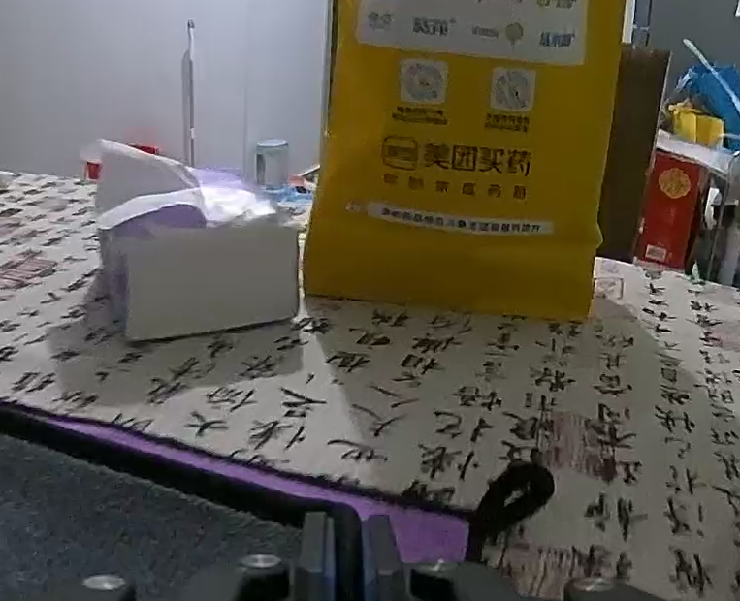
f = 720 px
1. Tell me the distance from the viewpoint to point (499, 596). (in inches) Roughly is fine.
It's 3 inches away.
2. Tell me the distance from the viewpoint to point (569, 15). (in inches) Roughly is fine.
It's 14 inches away.
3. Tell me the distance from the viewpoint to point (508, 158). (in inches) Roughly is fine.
It's 15 inches away.
